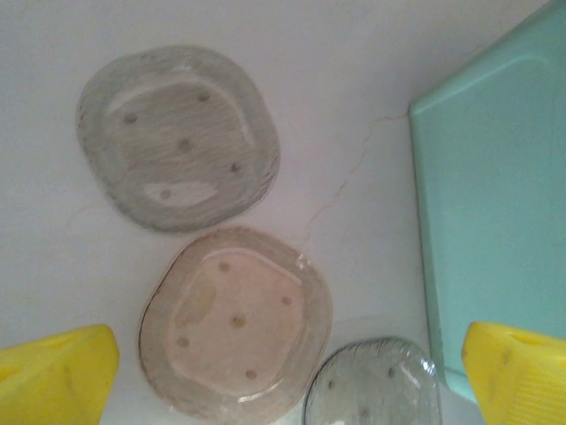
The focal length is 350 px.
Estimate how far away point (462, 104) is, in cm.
31.0
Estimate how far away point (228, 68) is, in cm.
30.8
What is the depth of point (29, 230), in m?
0.238
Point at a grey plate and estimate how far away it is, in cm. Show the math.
Location: (175, 130)
Endpoints: (140, 52), (216, 222)
Size in the image = √((216 - 140)² + (222 - 52)²) = 186 px
True size ≈ 15.2 cm
Distance from the camera = focal length · true size / size in the image = 350 · 15.2 / 186 = 28.6 cm
